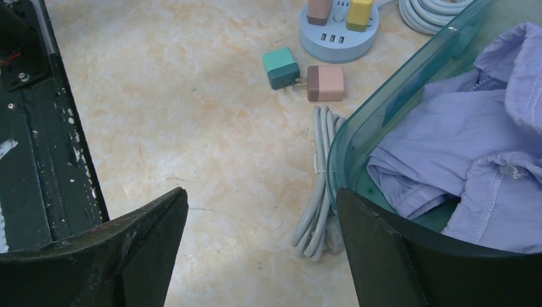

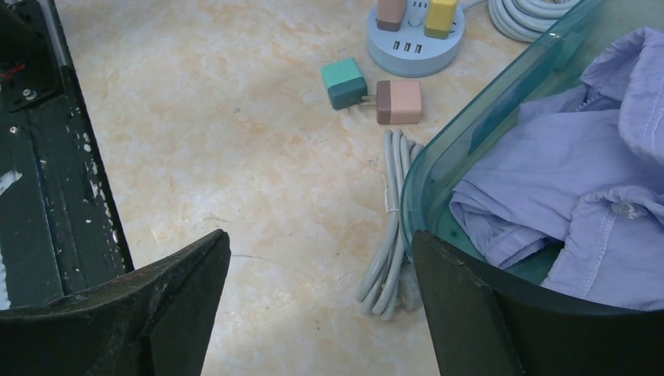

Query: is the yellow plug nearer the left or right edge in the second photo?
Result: right
